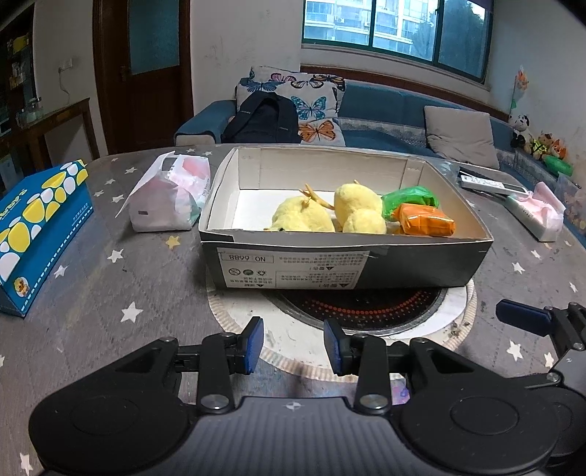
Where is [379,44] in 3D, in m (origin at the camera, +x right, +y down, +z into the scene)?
(0.809, -2.030, 1.893)

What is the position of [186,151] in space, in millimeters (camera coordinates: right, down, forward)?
(-230, -227, 517)

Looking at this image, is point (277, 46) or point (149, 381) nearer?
point (149, 381)

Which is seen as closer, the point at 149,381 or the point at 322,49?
the point at 149,381

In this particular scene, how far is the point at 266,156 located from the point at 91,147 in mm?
2390

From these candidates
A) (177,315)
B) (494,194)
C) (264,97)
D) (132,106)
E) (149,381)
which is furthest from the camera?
(132,106)

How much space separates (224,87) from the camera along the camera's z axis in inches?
64.46

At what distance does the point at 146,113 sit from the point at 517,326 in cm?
256.3

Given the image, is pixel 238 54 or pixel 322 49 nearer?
pixel 238 54

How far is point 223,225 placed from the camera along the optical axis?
28.3cm

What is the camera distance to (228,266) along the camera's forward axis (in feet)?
0.721

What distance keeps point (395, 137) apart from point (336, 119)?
508mm

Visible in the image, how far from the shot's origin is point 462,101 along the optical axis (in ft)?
5.819

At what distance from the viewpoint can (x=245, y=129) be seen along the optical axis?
3.916 ft

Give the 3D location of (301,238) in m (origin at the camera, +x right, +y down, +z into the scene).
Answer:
(0.005, -0.014, 0.202)

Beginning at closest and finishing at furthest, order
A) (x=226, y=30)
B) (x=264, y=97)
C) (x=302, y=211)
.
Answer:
(x=302, y=211) → (x=264, y=97) → (x=226, y=30)

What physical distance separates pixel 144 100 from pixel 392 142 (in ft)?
6.547

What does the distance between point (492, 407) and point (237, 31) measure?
6.982 feet

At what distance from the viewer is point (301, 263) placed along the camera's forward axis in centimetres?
21.6

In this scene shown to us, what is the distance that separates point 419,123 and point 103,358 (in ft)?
6.955

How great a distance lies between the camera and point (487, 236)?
0.226 metres

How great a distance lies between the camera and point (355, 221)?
26.4cm

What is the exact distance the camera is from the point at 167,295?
0.238m
